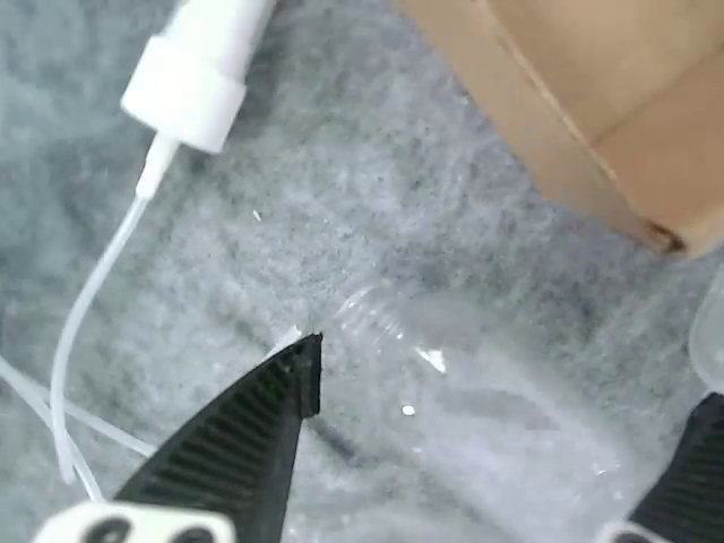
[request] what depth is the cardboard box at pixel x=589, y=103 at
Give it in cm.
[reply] 12.8 centimetres
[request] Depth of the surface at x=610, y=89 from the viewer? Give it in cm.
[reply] 12.7 centimetres
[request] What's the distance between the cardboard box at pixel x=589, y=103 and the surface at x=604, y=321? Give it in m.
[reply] 0.063 metres
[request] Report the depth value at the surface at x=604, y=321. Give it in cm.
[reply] 15.1 centimetres
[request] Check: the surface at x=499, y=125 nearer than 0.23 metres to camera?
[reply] yes
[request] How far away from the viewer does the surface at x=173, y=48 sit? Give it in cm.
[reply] 11.7 centimetres
